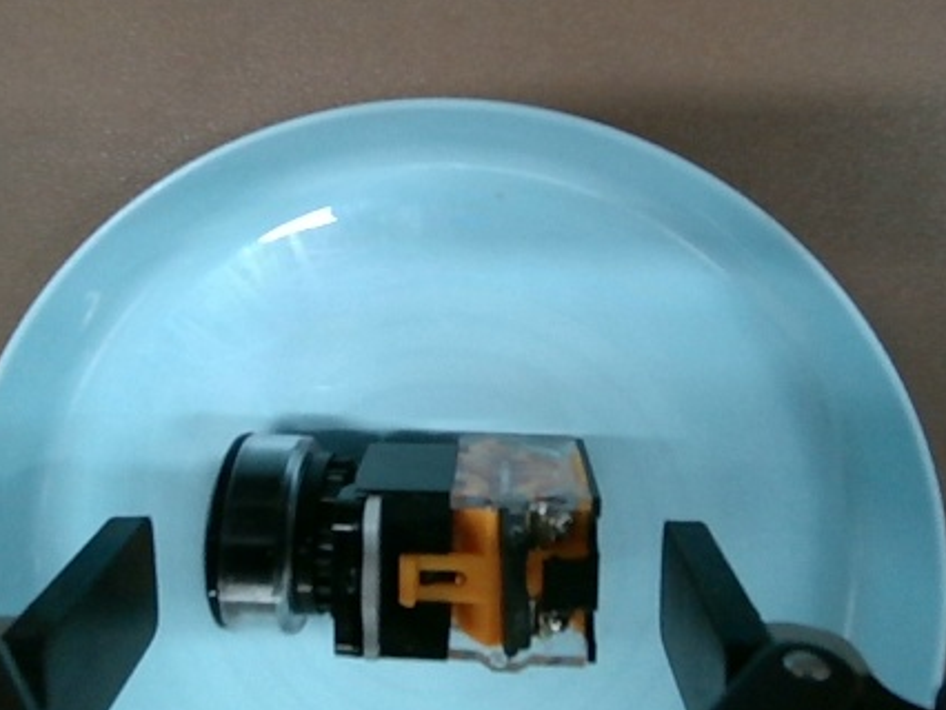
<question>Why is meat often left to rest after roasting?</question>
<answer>Resting helps the meat keep its juices when it is cut.</answer>
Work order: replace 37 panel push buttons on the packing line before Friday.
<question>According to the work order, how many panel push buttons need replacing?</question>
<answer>37 push buttons</answer>
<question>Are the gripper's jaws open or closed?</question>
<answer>They are open.</answer>
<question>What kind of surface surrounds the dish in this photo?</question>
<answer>It is a plain brown surface.</answer>
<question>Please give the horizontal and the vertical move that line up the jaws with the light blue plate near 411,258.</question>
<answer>1 mm right; 59 mm up.</answer>
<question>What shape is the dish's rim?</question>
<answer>The rim is round.</answer>
